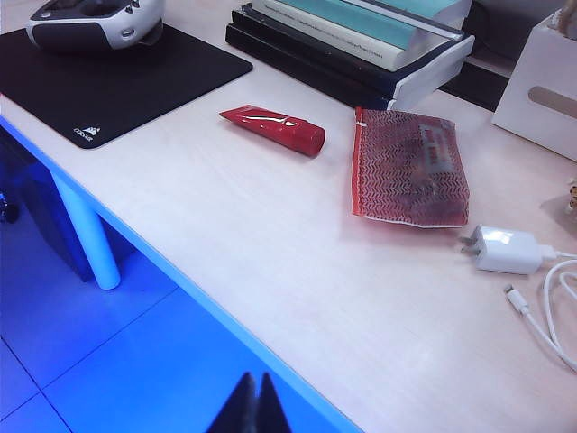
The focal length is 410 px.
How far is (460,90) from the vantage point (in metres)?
0.586

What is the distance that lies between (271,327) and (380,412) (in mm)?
94

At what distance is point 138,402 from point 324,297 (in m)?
0.862

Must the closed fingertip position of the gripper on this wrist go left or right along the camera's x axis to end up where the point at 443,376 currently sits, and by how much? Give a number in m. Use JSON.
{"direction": "right", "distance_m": 0.114}

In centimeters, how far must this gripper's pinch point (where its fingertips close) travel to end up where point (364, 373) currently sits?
21.4

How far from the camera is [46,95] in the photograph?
49.4 cm

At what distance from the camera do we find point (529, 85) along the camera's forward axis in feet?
1.568

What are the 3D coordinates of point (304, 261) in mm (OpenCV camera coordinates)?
(9, 40, 352)

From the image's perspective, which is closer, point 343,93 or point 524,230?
point 524,230

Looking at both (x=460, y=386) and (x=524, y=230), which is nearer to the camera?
(x=460, y=386)

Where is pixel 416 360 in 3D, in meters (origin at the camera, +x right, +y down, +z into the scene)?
(0.089, 0.105, 0.298)

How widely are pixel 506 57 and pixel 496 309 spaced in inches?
18.13

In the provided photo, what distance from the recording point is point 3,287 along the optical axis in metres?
1.171

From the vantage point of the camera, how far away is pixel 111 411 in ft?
3.182

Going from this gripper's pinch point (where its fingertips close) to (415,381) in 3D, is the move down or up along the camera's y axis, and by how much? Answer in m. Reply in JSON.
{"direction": "down", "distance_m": 0.078}

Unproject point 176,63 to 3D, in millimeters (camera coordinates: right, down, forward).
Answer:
(-164, -211, 574)

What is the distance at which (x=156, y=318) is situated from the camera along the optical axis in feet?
3.751

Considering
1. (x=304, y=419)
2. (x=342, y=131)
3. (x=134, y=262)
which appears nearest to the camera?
(x=342, y=131)

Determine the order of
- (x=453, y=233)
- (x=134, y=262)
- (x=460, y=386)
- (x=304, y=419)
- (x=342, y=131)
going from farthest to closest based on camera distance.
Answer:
1. (x=134, y=262)
2. (x=304, y=419)
3. (x=342, y=131)
4. (x=453, y=233)
5. (x=460, y=386)

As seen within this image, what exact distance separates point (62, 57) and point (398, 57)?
446 millimetres

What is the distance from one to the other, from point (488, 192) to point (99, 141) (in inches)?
16.43

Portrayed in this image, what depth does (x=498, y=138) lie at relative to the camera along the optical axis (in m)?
0.510

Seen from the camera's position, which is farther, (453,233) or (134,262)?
(134,262)

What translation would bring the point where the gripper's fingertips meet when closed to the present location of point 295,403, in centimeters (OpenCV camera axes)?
(1.3, 44.0, 94.6)

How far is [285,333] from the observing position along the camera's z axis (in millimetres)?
305

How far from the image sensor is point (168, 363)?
106.4 centimetres

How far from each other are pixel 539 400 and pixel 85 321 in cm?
112.5
